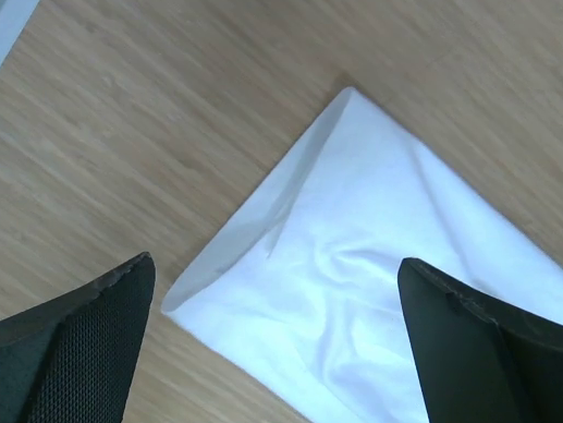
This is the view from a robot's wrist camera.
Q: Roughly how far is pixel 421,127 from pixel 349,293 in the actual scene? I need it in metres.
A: 0.119m.
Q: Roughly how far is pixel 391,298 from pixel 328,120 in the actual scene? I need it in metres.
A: 0.128m.
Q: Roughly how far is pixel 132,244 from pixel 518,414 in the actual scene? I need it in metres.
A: 0.250m.
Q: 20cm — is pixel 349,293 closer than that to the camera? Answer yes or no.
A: No.
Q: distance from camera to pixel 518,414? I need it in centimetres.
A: 7.7cm.
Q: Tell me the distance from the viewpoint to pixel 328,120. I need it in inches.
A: 10.1in.
